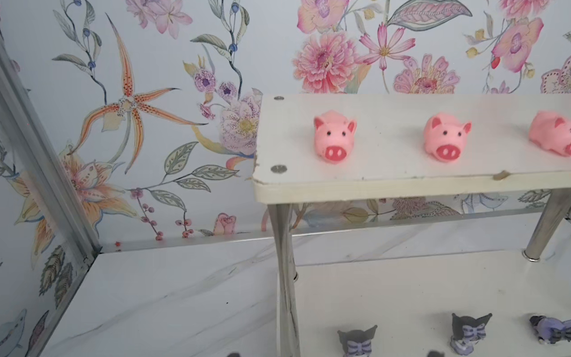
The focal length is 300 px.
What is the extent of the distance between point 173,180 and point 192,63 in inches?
8.96

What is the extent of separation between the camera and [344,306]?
1.474 feet

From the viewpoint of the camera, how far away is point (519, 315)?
0.406 meters

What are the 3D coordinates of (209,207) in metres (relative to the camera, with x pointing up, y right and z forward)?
(-0.062, -0.159, 0.704)

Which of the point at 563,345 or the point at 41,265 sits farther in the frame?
the point at 41,265

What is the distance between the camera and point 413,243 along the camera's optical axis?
644 mm

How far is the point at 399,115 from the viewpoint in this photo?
0.314 m

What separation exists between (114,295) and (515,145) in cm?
65.1

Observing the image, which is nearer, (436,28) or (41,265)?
(436,28)

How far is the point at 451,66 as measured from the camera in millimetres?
581

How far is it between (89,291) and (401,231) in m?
0.633

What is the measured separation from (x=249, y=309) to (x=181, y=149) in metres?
0.316

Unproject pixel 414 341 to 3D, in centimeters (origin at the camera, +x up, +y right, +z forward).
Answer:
(-21.7, 18.4, 39.2)

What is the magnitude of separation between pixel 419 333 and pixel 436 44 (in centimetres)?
49.2

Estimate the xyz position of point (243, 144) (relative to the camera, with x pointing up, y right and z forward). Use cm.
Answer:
(6.2, -7.8, 64.2)

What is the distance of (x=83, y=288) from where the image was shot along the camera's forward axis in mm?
609

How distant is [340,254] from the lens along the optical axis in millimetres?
632

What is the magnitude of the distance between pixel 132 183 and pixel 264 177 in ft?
1.733

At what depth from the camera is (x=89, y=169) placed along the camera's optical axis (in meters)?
0.645

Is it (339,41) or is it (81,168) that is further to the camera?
(81,168)

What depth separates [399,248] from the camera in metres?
0.637

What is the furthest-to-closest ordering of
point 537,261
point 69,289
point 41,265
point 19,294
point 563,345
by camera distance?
point 69,289 > point 41,265 > point 19,294 > point 537,261 > point 563,345

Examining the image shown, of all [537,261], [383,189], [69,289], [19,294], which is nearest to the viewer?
[383,189]
